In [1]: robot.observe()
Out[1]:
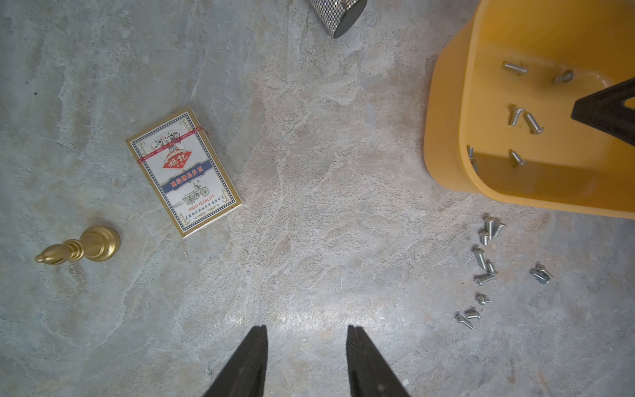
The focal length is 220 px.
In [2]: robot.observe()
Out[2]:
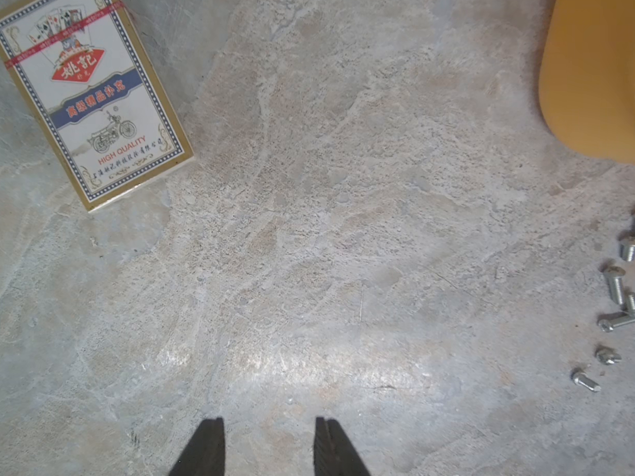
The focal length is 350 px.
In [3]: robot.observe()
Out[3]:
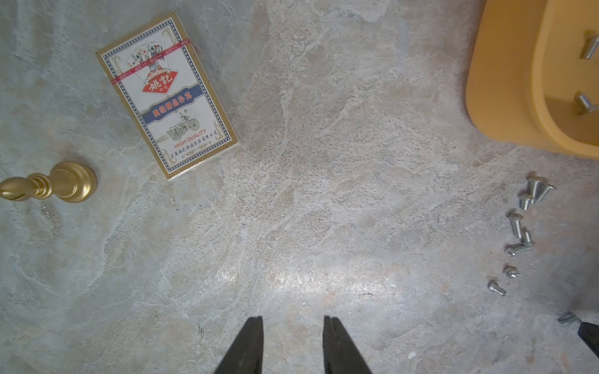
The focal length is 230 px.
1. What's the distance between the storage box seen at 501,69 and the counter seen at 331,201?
Estimated: 5.5 in.
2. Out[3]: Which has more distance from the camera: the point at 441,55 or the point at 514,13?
The point at 441,55 sits farther back.
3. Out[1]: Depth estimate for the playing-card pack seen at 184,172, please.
Roughly 7.3 in.
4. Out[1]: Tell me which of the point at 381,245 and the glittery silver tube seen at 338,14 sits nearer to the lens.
Going with the glittery silver tube seen at 338,14.
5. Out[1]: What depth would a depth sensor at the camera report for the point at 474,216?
Estimated at 9.4 in.
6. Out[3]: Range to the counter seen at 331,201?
Approximately 7.7 in.
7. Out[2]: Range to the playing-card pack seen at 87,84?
Around 5.6 in.
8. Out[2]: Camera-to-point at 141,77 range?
It's about 5.8 in away.
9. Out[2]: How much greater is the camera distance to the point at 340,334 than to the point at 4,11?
3.1 in behind.
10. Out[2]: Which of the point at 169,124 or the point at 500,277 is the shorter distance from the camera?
The point at 169,124 is nearer the lens.
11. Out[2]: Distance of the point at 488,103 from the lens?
Its depth is about 7.8 in.
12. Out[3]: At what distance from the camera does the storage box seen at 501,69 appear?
It's 6.0 in away.
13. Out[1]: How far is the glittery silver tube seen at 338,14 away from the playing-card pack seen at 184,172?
They're about 6.9 in apart.
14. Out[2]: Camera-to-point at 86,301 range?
Somewhere near 6.9 in.
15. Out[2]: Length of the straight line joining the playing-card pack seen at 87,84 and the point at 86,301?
That's roughly 4.1 in.
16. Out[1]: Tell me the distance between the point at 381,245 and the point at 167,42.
Just about 10.5 in.
